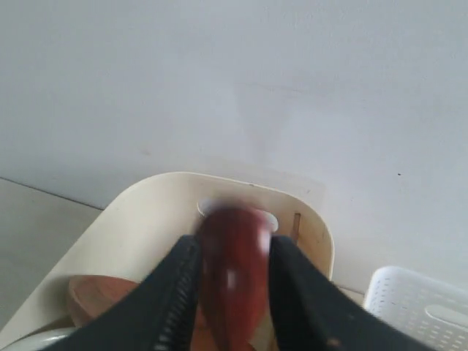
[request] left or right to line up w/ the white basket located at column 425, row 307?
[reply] Right, that's it.
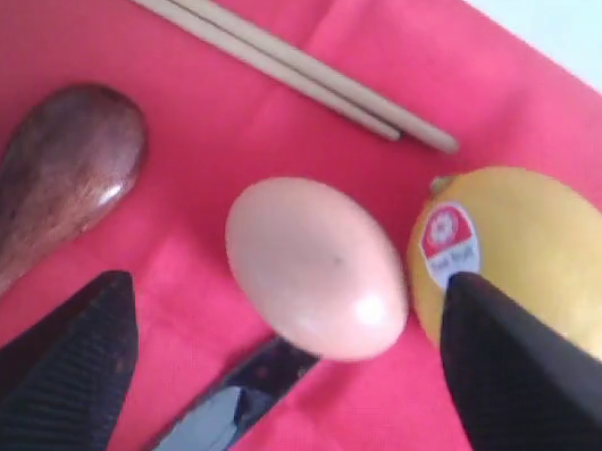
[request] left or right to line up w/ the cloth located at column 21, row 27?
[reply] Left, that's it.
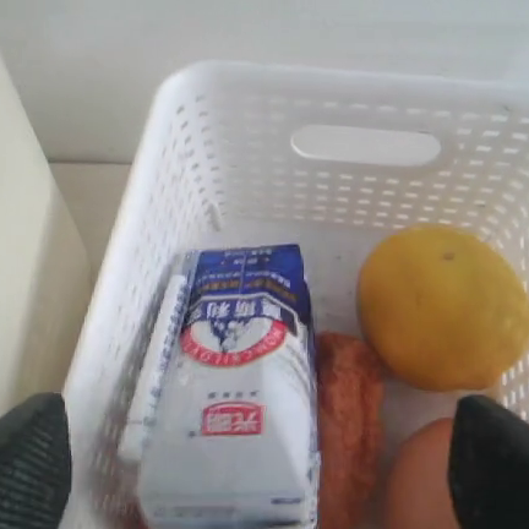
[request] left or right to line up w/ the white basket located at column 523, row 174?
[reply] Right, that's it.
